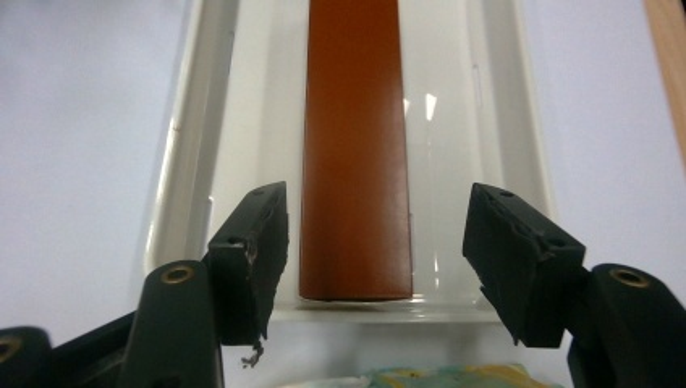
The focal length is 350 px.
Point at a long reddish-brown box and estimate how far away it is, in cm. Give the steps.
Location: (356, 259)
Opposite edges: (304, 150), (405, 150)
Span in pixels = 405 − 304 = 101 px
True span ≈ 4.7 cm
Distance = focal length × true span ÷ span in pixels = 350 × 4.7 ÷ 101 = 16.3 cm
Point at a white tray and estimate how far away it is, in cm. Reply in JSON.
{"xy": [235, 141], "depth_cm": 21.2}
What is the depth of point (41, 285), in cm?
17.6
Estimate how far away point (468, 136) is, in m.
0.242
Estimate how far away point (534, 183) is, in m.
0.203
